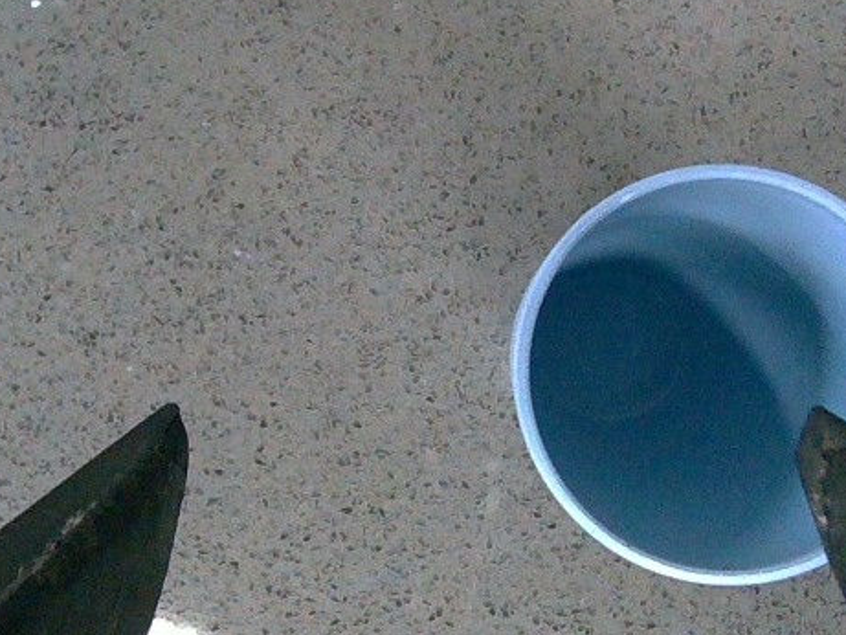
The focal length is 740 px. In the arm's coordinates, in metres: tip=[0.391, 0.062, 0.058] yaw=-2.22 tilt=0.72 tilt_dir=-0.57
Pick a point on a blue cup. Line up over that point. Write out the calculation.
Blue cup: at (668, 401)
Going straight down, the gripper lands at: (466, 429)
Gap right in the picture: about 0.065 m
Gap up in the picture: about 0.010 m
Picture right, in the arm's axes = (cos(yaw), sin(yaw)) = (cos(-2.22), sin(-2.22)) = (-0.605, -0.797)
Picture up, in the arm's axes = (-sin(yaw), cos(yaw)) = (0.797, -0.605)
Move = gap right * picture right + gap up * picture up = 0.065 * (-0.605, -0.797) + 0.010 * (0.797, -0.605) = (-0.031, -0.058) m
New position = tip + move = (0.391, 0.062) + (-0.031, -0.058) = (0.360, 0.004) m
Distance to move = sqrt((-0.031)^2 + (-0.058)^2) = 0.066 m
Lined up to begin with (within 0.02 m)? 0.066 >= 0.02, so no
